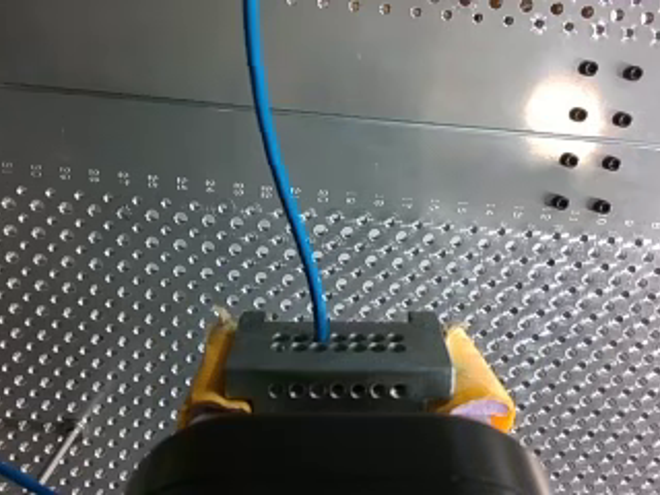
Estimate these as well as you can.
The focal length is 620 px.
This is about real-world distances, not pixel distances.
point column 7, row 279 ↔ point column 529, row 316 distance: 15.2 in
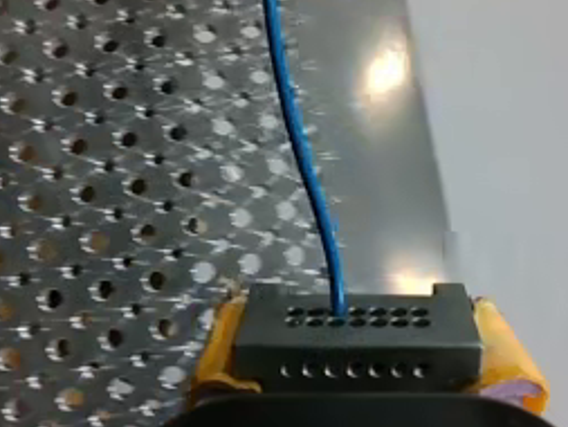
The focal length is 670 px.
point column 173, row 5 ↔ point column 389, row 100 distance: 4.0 in
